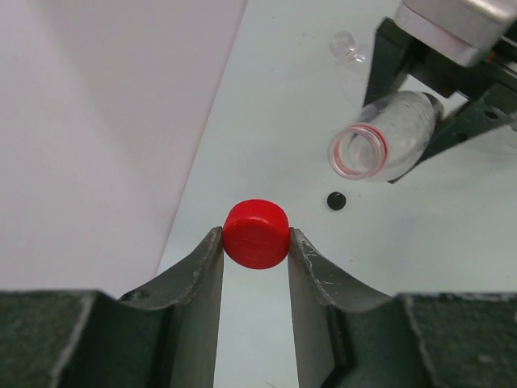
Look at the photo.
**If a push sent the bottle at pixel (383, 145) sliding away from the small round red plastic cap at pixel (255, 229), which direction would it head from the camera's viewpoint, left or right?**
right

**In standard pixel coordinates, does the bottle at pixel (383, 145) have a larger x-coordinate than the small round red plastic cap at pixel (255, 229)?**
yes

